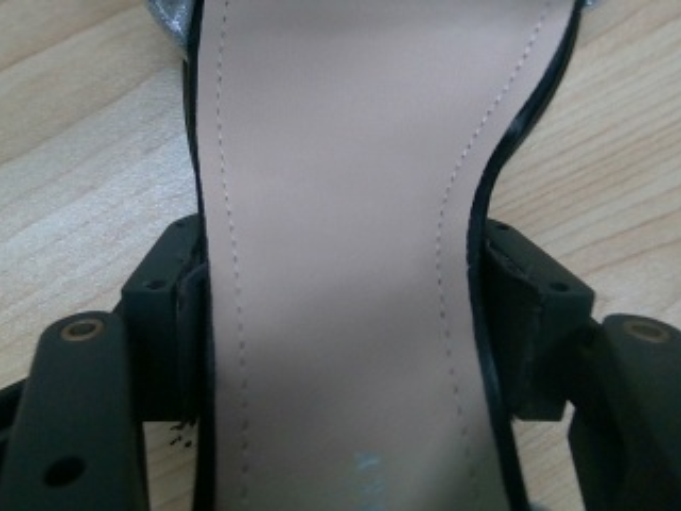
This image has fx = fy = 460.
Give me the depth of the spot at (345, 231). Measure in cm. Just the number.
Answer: 8.3
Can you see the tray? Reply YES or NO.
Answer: NO.
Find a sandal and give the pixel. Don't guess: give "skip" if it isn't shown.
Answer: (337, 213)
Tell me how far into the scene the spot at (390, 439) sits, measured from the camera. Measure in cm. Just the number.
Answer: 7.6
